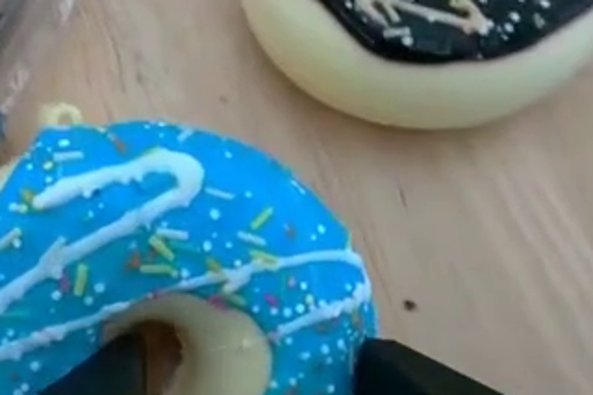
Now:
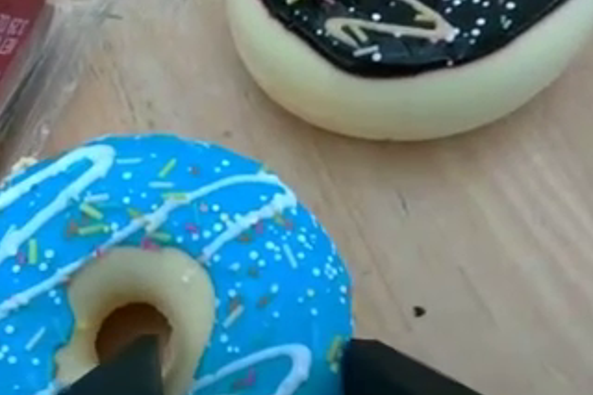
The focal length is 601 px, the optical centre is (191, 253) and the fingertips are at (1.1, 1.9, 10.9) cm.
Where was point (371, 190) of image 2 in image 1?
[369, 173]
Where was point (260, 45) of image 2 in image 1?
[277, 8]
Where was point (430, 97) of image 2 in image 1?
[450, 89]
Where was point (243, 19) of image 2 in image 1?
out of view
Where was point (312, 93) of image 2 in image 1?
[328, 69]
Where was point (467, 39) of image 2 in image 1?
[500, 34]
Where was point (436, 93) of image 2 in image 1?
[457, 86]
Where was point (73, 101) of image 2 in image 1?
[57, 42]
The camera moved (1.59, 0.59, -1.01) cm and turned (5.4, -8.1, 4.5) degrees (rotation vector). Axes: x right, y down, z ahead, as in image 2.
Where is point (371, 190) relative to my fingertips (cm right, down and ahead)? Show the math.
Same point in image 1: (369, 173)
Lens distortion: small
With the camera's turn undone = (369, 173) rotated by (-5.4, 8.1, -4.5) degrees = (459, 210)
Disparity in x = 459 - 371 = 88 px
Pixels from centre = 459 - 191 = 268 px
Depth = (focal length * move right - pixels from centre * move ahead) / disparity = (601 * 1.59 - 268 * (-1.01)) / 88 = (955.59 - (-270.68)) / 88 = 1226.27 / 88 = 13.9 cm
Right of the camera = (x - centre x) * depth / focal length = (371 - 191) * 13.9 / 601 = 4.2 cm
Down from the camera = (y - centre y) * depth / focal length = (190 - 253) * 13.9 / 601 = -1.5 cm
From the fingertips = (right, down, depth) - fingertips = (4.2, -1.5, 13.9) - (1.1, 1.9, 10.9) = (3.1, -3.4, 3.0) cm
If I closed now, would that point be between the fingertips? no
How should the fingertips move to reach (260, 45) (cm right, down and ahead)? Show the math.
Same point in image 1: (277, 8)
Lens distortion: small
With the camera's turn undone = (277, 8) rotated by (-5.4, 8.1, -4.5) degrees = (344, 57)
Disparity in x = 344 - 260 = 84 px
Pixels from centre = 344 - 191 = 153 px
Depth = (focal length * move right - pixels from centre * move ahead) / disparity = (601 * 1.59 - 153 * (-1.01)) / 84 = (955.59 - (-154.53)) / 84 = 1110.12 / 84 = 13.2 cm
Right of the camera = (x - centre x) * depth / focal length = (260 - 191) * 13.2 / 601 = 1.5 cm
Down from the camera = (y - centre y) * depth / focal length = (45 - 253) * 13.2 / 601 = -4.6 cm
From the fingertips = (right, down, depth) - fingertips = (1.5, -4.6, 13.2) - (1.1, 1.9, 10.9) = (0.4, -6.5, 2.3) cm
If I closed now, would that point be between the fingertips? no
